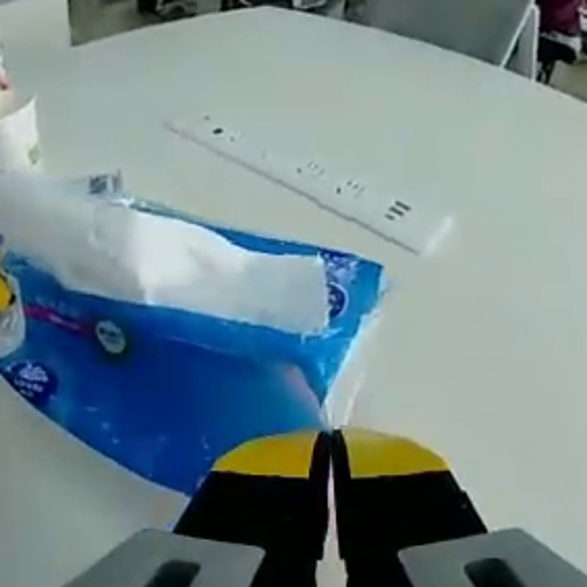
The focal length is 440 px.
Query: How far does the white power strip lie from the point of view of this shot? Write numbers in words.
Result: Thirty-four centimetres
